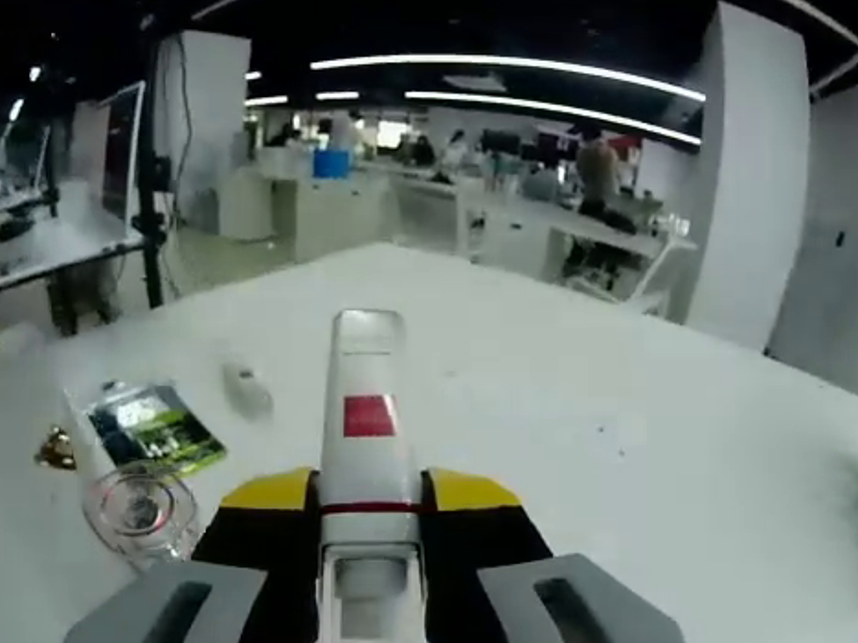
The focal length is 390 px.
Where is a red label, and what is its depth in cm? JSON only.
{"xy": [364, 410], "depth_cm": 11.8}
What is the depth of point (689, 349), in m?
0.62
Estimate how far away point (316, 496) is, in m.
0.10
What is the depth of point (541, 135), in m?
4.33
